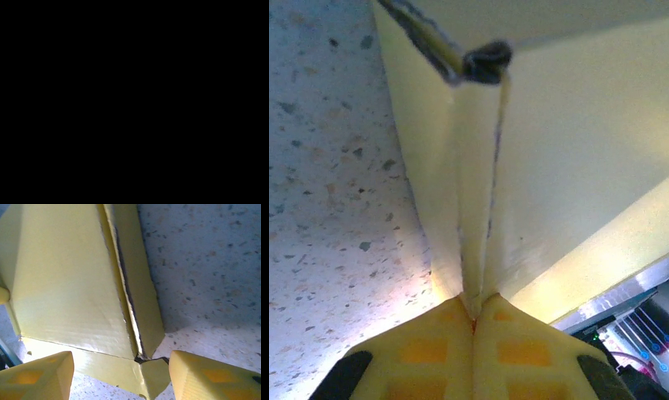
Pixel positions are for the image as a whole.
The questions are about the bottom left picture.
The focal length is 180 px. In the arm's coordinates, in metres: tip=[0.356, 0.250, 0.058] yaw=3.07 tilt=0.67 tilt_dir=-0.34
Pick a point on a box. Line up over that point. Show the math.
Box: at (65, 274)
Spot straight below the gripper: (136, 346)
Offset right in the image ~ -0.065 m
Offset up in the image ~ 0.035 m
Image right, in the arm's axes = (cos(yaw), sin(yaw)) = (cos(3.07), sin(3.07)) = (-0.997, 0.072)
Image up, in the arm's axes = (-sin(yaw), cos(yaw)) = (-0.072, -0.997)
Move = offset right * image right + offset up * image up = -0.065 * (-0.997, 0.072) + 0.035 * (-0.072, -0.997) = (0.062, -0.040) m
Target = tip + move = (0.356, 0.250) + (0.062, -0.040) = (0.418, 0.210) m
Distance to move = sqrt(0.062**2 + (-0.040)**2) = 0.074 m
Lined up to begin with (within 0.02 m)? 0.074 >= 0.02, so no
